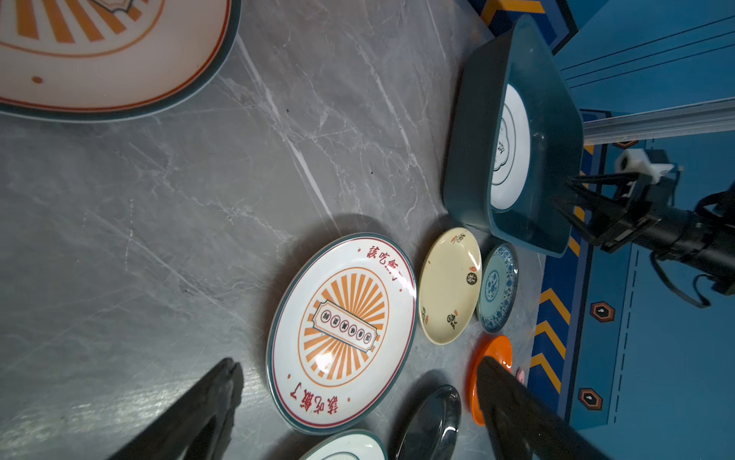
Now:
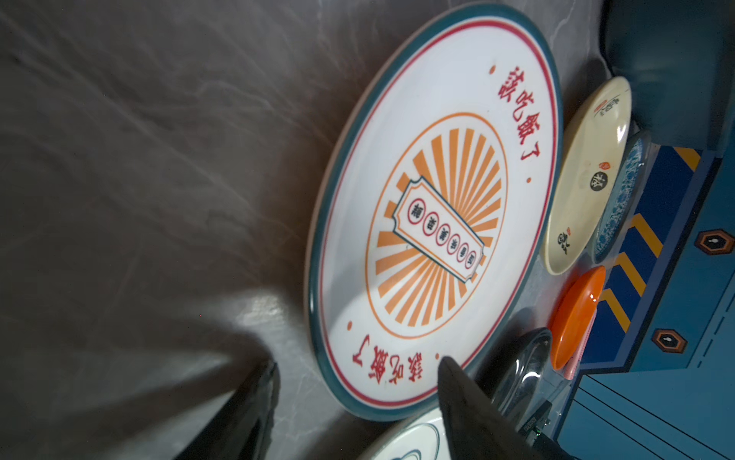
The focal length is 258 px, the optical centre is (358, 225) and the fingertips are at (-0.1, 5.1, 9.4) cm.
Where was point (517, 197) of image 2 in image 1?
[395, 299]
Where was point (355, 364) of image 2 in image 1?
[292, 398]
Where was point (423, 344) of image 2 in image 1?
[338, 391]
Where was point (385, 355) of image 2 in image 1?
[311, 395]
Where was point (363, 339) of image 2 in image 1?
[297, 384]
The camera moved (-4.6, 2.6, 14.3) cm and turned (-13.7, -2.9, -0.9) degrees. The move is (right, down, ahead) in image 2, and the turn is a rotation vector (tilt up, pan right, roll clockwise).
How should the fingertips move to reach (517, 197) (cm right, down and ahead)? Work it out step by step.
Match in image 1: (395, 299)
Lens distortion: small
Corrected for the turn = (395, 299) rotated by (13.7, 2.9, 0.9) degrees = (406, 236)
Parallax in x = 406 − 517 = -111 px
Pixels from centre = 406 − 358 = 48 px
Depth = (focal length × move right − pixels from centre × move ahead) ÷ parallax = (258 × (-4.6) − 48 × 14.3) ÷ (-111) = (-1186.8 − 686.4) ÷ (-111) = -1873.2 ÷ (-111) = 16.9 cm
Right of the camera ≈ 10.5 cm
Down from the camera ≈ -1.7 cm
From the fingertips = (right, down, depth) − fingertips = (10.5, -1.7, 16.9) − (-0.1, 5.1, 9.4) = (10.6, -6.8, 7.5) cm
Between the fingers? no
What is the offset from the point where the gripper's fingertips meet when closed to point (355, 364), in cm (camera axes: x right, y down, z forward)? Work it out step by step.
Match in image 1: (292, 398)
Lens distortion: small, but non-square pixels can throw off triangulation
Depth ≈ 11.0 cm
Right of the camera ≈ -0.1 cm
Down from the camera ≈ 5.5 cm
From the fingertips = (right, down, depth) − fingertips = (-0.1, 5.5, 11.0) − (-0.1, 5.1, 9.4) = (0.0, 0.4, 1.6) cm
Between the fingers? maybe
